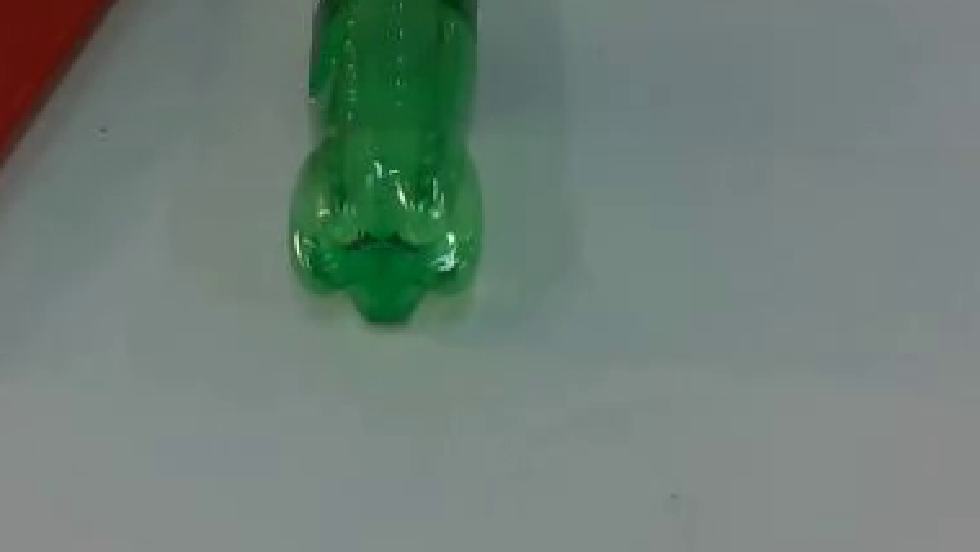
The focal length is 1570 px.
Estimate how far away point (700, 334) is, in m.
0.497
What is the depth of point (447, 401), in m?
0.484
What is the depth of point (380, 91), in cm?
49.6
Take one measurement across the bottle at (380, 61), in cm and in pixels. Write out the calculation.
True size ≈ 5.6 cm
Edges: (310, 61), (473, 61)
Apparent size = 473 − 310 = 163 px
